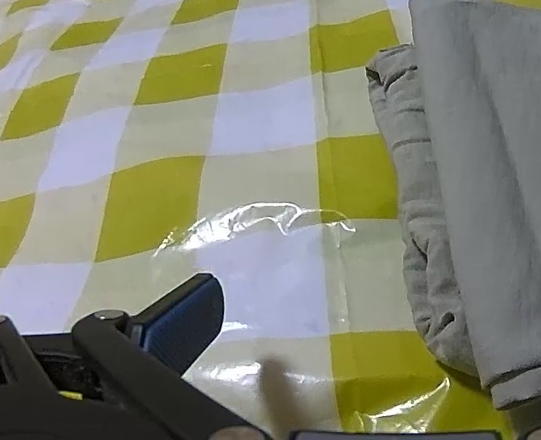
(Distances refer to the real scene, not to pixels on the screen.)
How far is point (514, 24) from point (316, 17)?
150 mm

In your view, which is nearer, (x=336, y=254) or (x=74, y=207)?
(x=336, y=254)

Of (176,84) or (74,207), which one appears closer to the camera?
(74,207)

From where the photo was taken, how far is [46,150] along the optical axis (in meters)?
0.32

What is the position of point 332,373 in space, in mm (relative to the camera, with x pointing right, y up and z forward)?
(19, -53, 180)

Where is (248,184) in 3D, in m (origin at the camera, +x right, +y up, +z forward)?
(-0.010, 0.016, 0.254)

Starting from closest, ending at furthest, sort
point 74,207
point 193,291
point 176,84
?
point 193,291
point 74,207
point 176,84

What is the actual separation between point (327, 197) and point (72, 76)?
23.9cm

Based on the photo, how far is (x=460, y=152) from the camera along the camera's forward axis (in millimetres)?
185

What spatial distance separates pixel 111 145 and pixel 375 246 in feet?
0.56

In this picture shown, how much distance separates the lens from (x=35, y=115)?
0.35 m

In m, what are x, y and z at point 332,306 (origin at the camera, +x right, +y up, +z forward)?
(0.022, -0.032, 0.199)

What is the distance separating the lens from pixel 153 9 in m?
0.44

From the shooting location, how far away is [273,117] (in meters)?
0.28

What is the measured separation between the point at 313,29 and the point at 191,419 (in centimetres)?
30.8

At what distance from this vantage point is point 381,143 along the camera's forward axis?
24.9 centimetres

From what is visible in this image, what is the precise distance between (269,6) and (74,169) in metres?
0.19

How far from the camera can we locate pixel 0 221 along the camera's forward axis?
0.29 meters

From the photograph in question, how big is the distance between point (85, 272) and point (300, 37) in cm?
19.7

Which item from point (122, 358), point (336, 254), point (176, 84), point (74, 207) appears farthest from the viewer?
point (176, 84)

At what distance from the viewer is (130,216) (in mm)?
263

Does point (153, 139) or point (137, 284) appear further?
point (153, 139)

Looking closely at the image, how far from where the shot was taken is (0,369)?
0.09m
